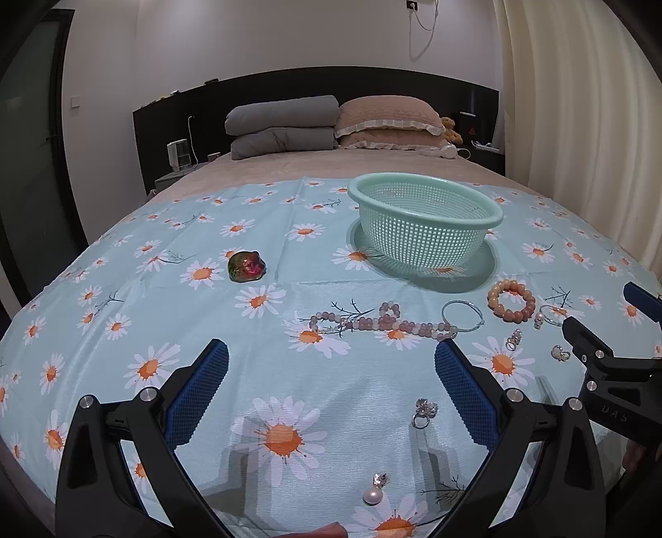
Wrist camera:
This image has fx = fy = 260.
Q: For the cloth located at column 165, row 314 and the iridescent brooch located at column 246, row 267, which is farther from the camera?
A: The iridescent brooch
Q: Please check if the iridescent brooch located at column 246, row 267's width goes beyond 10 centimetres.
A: Nope
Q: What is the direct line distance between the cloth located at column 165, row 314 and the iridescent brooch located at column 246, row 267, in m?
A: 0.109 metres
